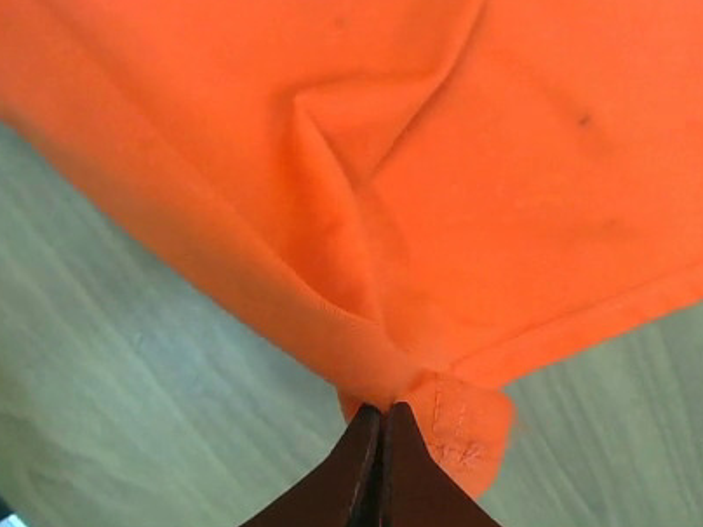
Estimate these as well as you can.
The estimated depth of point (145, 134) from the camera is 0.21 m.
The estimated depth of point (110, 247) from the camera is 0.23 m.
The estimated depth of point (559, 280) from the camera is 0.26 m.
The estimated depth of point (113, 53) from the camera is 0.21 m.
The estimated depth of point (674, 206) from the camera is 0.26 m.
